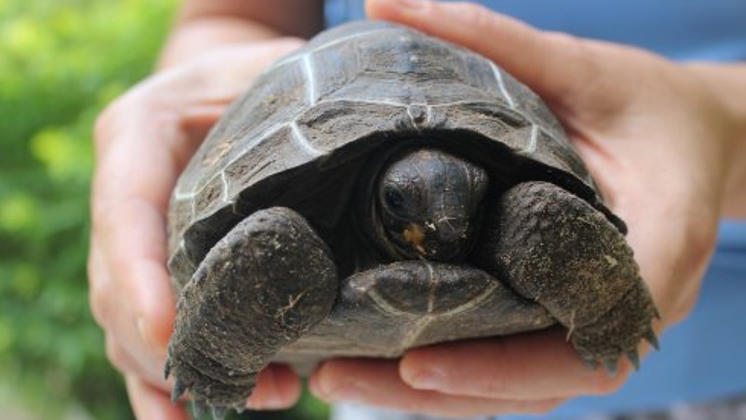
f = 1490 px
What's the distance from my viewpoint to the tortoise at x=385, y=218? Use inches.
Depth: 16.4 in.
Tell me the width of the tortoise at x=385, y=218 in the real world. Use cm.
Best guess: 12.5 cm.
